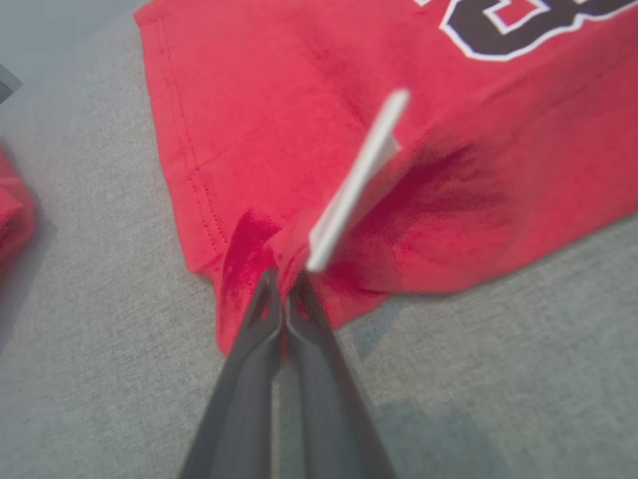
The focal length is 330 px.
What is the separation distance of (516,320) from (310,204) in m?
0.076

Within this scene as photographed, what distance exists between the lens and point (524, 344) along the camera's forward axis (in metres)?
0.103

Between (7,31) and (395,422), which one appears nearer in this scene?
(395,422)

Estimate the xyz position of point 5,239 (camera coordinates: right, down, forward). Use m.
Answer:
(-0.155, 0.000, 0.145)

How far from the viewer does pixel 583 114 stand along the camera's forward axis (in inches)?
4.50

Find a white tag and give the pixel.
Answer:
[355,179]

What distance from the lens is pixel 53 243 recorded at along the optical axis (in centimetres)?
15.8

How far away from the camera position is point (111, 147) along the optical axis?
0.175m

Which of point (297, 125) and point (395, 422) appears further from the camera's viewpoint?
point (297, 125)

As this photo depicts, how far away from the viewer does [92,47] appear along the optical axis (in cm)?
24.2

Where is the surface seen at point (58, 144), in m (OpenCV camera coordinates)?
(-0.170, -0.062, 0.194)

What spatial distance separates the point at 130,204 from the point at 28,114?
0.554 feet

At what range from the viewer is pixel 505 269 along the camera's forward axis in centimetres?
10.7

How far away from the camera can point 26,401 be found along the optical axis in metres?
0.129

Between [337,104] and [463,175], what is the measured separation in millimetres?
61

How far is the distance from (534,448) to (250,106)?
0.528ft

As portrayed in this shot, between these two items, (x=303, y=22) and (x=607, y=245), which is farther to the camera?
(x=303, y=22)

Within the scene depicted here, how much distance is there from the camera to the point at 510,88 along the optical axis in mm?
116
